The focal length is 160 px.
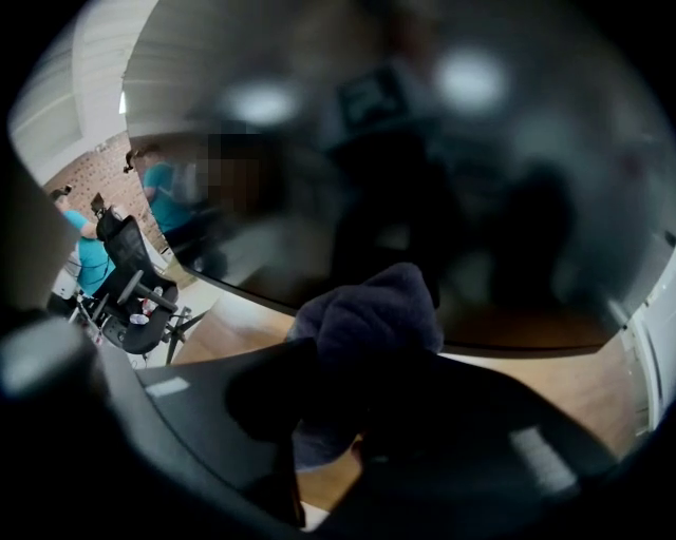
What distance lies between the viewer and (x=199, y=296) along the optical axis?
126.8 cm

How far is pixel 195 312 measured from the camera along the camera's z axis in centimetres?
113.2

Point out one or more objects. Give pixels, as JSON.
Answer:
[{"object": "dark glossy monitor screen", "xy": [475, 190]}, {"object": "dark cloth", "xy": [363, 321]}]
